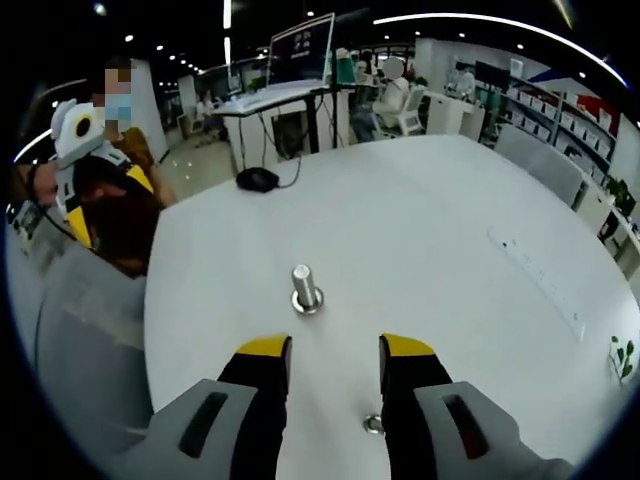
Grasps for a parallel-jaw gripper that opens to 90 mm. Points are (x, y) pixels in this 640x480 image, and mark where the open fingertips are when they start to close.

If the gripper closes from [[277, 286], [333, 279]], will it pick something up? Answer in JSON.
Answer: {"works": true}

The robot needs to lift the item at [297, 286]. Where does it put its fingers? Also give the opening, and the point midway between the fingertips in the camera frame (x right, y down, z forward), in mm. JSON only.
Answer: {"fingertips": [[285, 289], [323, 280]], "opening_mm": 41, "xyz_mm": [-24, 44, 220]}

